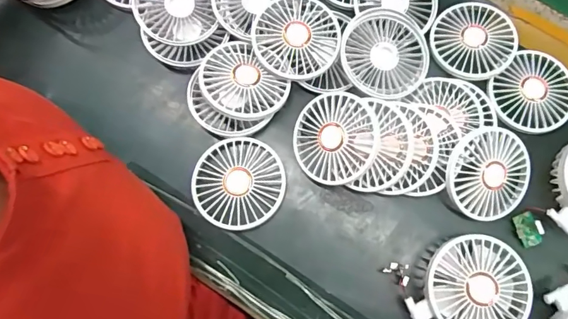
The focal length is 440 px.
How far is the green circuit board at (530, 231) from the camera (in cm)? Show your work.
Edge pixels: (522, 212), (536, 245)
Actual size: about 3.5 cm
Size in pixels = sqrt((536 - 522)^2 + (245 - 212)^2) = 36 px
Distance from the camera = focal length * actual size / size in pixels = 440 * 3.5 / 36 = 42.8 cm
